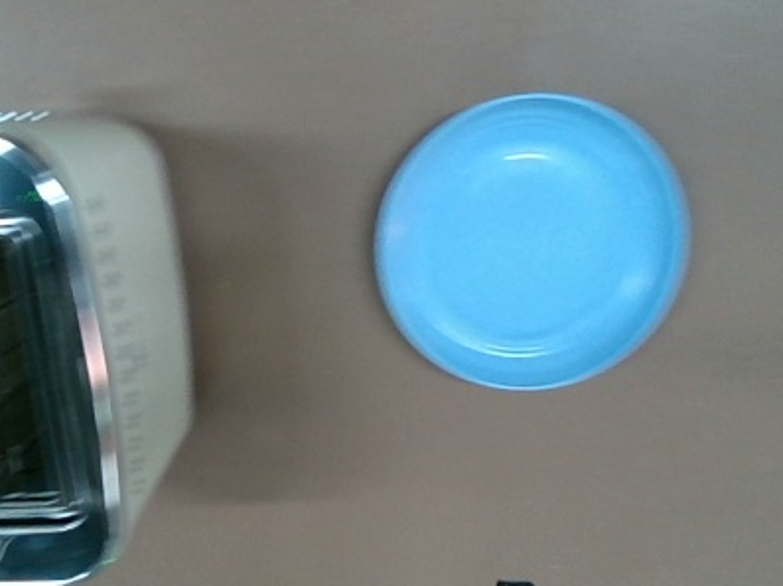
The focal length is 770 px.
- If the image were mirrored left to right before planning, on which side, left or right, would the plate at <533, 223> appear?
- left
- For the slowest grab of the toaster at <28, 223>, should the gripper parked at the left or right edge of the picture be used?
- right
